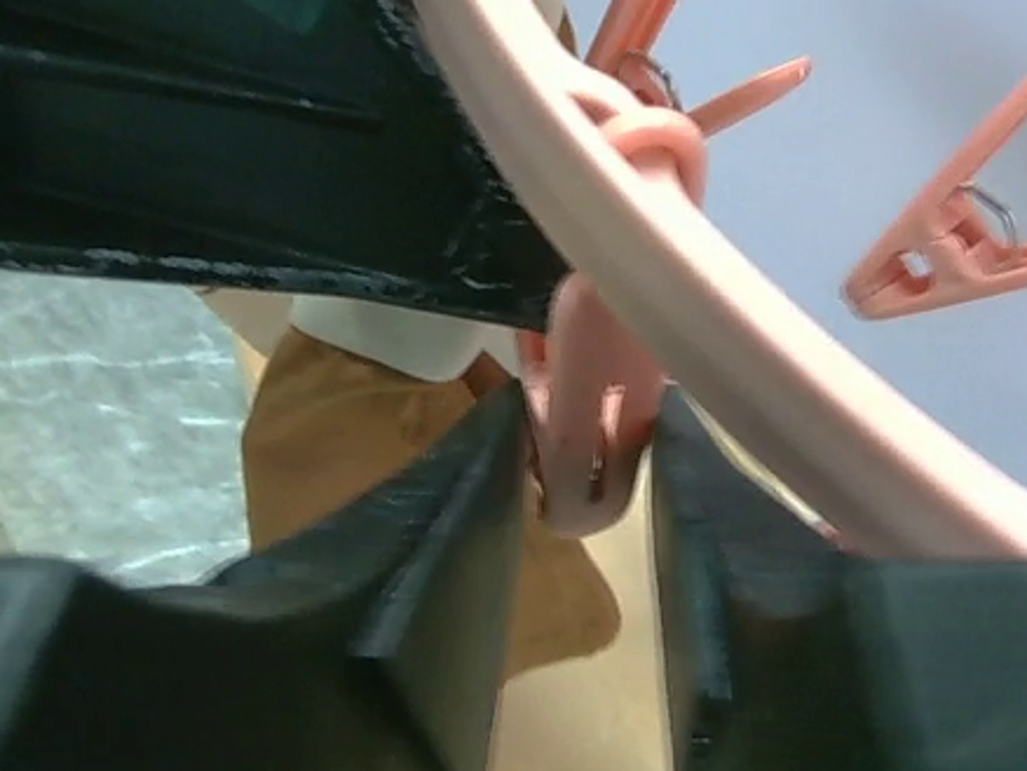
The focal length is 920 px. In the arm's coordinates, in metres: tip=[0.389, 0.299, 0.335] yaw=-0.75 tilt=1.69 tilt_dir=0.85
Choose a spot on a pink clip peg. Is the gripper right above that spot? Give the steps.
Pink clip peg: pixel (969, 265)
Going straight down, the gripper lands: below the picture
Offset right in the picture ~ 0.063 m
Offset up in the picture ~ 0.023 m
Picture right, in the arm's axes = (cos(yaw), sin(yaw)) = (cos(-0.75), sin(-0.75)) = (0.732, -0.682)
Picture up, in the arm's axes = (-sin(yaw), cos(yaw)) = (0.682, 0.732)
Move = offset right * picture right + offset up * picture up = 0.063 * (0.732, -0.682) + 0.023 * (0.682, 0.732) = (0.062, -0.026) m
Goal = tip + move = (0.389, 0.299) + (0.062, -0.026) = (0.451, 0.273) m
Distance to move = sqrt(0.062**2 + (-0.026)**2) = 0.067 m
Lined up (within 0.02 m)? 0.067 >= 0.02, so no
